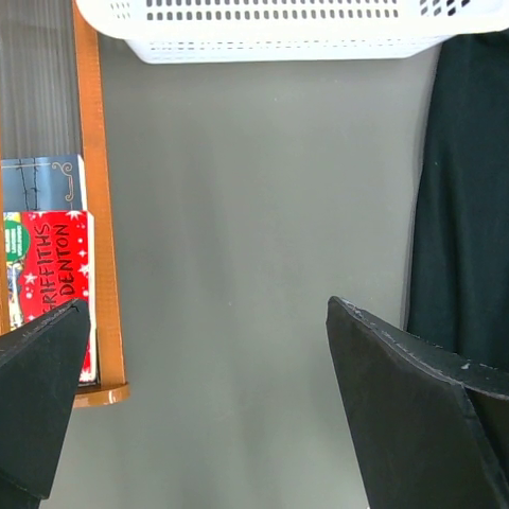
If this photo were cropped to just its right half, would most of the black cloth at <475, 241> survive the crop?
Yes
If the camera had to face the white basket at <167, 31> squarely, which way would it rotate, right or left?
Left
